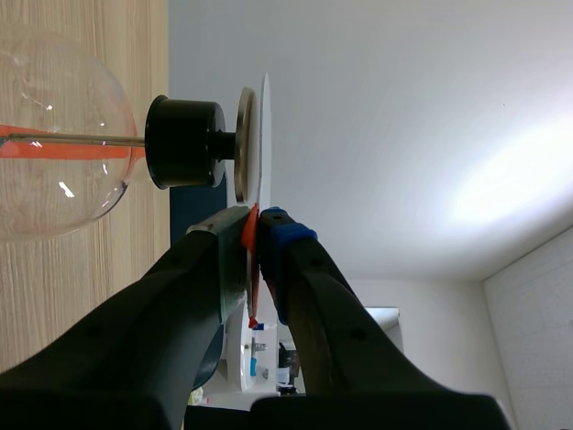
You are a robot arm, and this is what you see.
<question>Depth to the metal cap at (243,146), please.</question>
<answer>0.5 feet</answer>
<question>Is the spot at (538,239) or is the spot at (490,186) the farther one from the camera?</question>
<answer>the spot at (538,239)</answer>
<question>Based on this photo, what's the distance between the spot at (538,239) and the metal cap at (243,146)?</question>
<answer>8.4 feet</answer>
